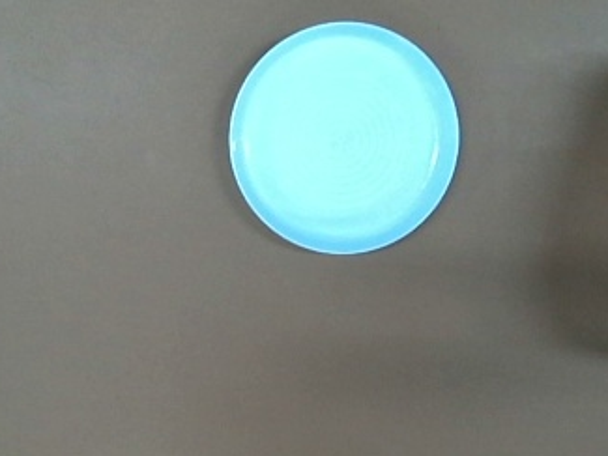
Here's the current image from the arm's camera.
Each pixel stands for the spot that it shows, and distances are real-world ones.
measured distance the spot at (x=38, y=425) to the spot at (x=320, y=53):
40cm
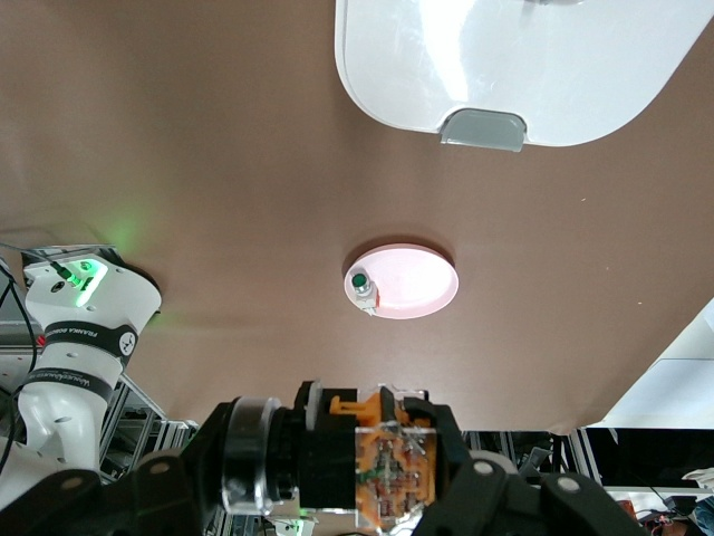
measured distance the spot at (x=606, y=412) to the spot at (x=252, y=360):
90cm
